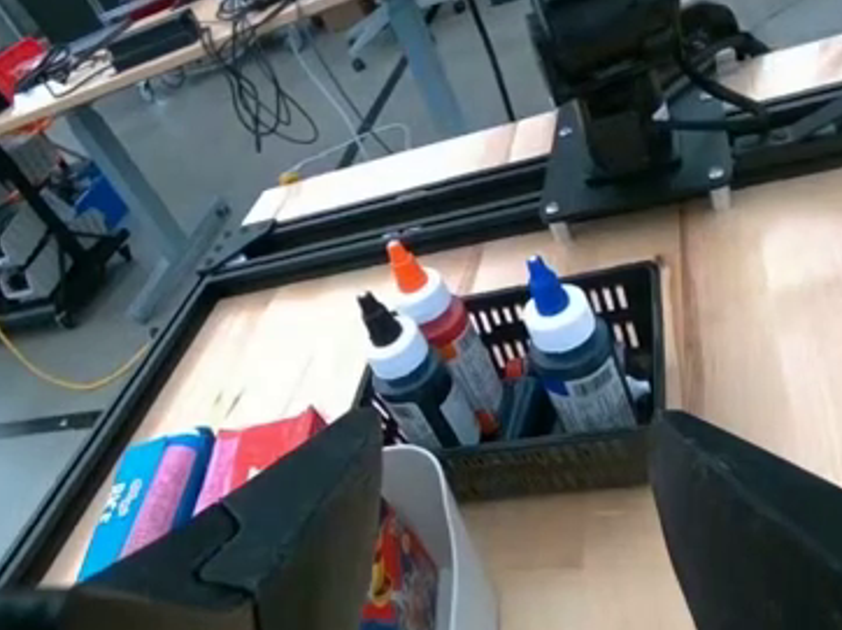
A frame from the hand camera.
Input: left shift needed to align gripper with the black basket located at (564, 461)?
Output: No
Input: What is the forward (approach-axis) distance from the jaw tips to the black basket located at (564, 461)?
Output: 0.194 meters
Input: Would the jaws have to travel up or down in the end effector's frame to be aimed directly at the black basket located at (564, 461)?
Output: Down
